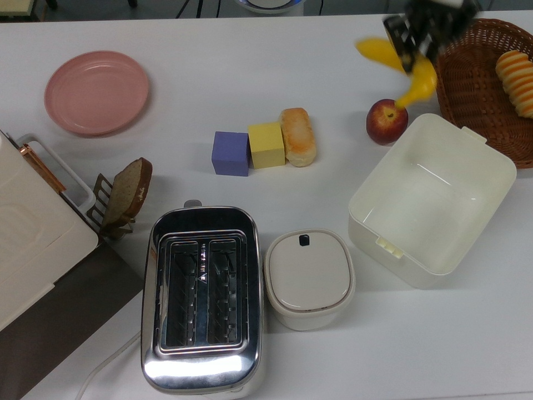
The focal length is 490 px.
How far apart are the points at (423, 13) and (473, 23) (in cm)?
8.9
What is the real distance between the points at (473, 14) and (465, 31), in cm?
2.6
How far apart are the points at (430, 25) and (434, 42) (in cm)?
7.0
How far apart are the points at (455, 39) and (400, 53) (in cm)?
8.2
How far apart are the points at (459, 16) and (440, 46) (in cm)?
5.0
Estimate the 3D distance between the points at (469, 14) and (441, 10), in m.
0.086
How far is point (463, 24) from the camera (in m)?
0.666
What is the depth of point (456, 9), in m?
0.589
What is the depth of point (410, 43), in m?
0.684
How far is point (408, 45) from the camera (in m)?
0.679
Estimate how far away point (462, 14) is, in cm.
64.0
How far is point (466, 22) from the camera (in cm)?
66.2
